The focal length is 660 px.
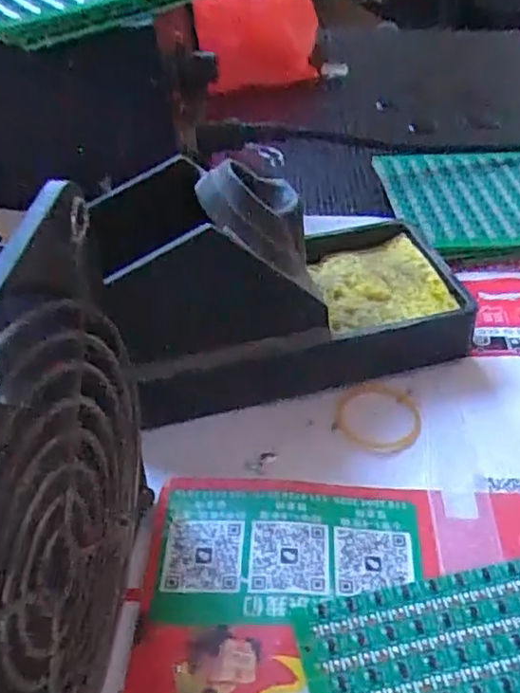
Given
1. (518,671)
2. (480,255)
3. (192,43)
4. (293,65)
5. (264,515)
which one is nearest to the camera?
(518,671)

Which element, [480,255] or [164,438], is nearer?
[164,438]

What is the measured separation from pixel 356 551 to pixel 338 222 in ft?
0.630

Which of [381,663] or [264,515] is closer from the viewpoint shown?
[381,663]

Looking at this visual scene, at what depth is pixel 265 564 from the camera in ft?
0.652

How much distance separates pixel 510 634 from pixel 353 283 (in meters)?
0.145

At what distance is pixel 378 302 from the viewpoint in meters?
0.268

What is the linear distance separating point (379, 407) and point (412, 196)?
138 mm

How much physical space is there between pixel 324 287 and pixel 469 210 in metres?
0.105

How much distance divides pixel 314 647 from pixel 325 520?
0.136ft

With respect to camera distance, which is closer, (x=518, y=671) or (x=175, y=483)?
(x=518, y=671)

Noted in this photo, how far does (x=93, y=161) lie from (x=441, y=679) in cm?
28.0

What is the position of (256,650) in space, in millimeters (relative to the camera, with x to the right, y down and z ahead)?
(-1, 85, 181)

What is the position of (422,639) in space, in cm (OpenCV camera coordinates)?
(4.5, 8.2, 18.0)

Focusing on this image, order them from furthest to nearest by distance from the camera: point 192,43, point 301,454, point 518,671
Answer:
point 192,43 → point 301,454 → point 518,671

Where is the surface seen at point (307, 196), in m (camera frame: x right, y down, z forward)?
(0.027, -0.085, 0.378)

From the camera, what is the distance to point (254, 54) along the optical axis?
1.554 feet

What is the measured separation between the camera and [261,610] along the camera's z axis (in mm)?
189

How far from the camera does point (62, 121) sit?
32.4cm

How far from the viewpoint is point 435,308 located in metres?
0.267

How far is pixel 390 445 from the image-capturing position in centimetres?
23.8

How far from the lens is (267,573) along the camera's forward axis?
0.645 feet

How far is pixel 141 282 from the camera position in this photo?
225 mm
